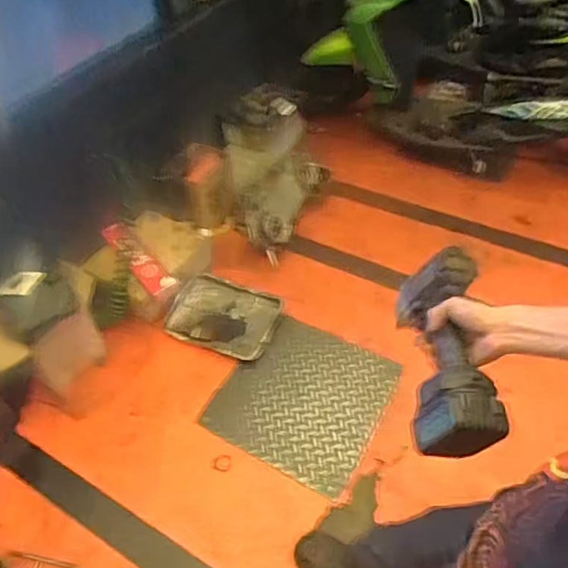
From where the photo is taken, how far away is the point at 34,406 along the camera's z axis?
5.355 feet

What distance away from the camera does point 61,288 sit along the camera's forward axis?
159.4cm

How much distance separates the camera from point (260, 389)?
1658mm

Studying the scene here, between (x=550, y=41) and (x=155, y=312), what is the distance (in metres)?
1.99

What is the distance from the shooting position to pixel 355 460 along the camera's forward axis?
4.880 ft

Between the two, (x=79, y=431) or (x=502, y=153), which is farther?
(x=502, y=153)

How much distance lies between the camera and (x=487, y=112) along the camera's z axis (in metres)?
2.13

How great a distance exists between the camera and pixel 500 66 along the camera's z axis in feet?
7.34

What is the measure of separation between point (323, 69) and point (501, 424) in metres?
2.01

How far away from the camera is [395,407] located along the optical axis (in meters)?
1.58

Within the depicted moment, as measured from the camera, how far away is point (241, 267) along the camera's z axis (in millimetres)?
1902

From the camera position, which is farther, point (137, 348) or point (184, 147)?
point (184, 147)

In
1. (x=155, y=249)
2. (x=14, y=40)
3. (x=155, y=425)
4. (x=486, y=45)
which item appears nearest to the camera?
(x=14, y=40)

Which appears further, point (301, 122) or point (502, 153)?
point (301, 122)

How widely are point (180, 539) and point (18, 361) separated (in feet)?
2.40

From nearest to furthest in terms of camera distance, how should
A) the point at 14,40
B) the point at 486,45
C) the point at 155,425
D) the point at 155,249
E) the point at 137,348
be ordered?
the point at 14,40 → the point at 155,425 → the point at 137,348 → the point at 155,249 → the point at 486,45

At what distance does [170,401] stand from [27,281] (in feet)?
1.85

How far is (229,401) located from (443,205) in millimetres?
1220

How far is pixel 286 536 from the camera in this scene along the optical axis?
136.7 cm

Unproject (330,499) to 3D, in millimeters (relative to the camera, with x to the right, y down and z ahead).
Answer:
(129, 597, 1421)

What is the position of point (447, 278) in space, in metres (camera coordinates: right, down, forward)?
(0.224, -0.007, 0.704)

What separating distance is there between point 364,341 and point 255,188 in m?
0.81

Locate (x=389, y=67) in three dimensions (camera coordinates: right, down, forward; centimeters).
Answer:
(51.8, -106.6, 253.8)
